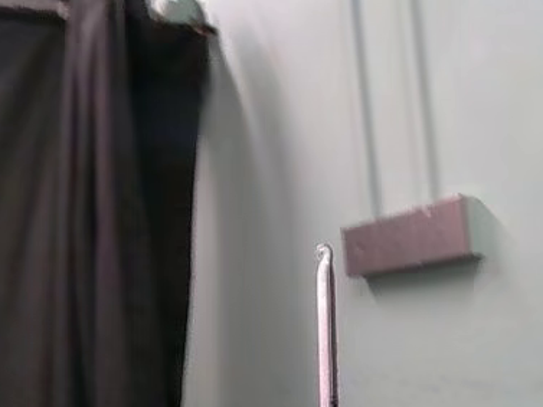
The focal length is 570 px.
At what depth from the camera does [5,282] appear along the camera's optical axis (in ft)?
4.055

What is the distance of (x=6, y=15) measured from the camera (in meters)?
1.378

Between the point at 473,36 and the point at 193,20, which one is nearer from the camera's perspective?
the point at 473,36

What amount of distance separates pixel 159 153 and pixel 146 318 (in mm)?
469

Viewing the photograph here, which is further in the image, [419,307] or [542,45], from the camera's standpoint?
[419,307]

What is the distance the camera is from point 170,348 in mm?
1293

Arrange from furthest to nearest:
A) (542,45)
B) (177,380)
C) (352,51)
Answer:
(177,380) → (352,51) → (542,45)

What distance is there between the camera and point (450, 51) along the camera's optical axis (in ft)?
2.914

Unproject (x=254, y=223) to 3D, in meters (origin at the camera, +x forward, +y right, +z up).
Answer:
(1.326, -0.039, -0.049)

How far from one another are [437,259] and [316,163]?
0.392 metres

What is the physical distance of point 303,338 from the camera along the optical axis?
1138mm

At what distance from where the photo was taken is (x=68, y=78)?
1263 millimetres

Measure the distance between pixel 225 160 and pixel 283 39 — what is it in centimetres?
33.9

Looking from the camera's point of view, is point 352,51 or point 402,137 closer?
point 402,137

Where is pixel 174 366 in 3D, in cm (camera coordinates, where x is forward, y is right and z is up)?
(129.4, -22.3, -37.8)

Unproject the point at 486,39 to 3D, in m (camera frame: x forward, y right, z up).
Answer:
(0.834, 0.312, 0.237)

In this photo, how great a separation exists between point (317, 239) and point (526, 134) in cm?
46.9

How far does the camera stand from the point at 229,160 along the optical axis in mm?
1439

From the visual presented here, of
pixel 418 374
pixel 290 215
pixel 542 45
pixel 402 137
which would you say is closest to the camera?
pixel 542 45

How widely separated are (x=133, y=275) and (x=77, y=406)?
275 mm

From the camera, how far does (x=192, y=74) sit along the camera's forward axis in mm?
1504

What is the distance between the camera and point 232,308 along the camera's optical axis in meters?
1.384

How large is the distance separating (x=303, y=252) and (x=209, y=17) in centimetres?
77.1
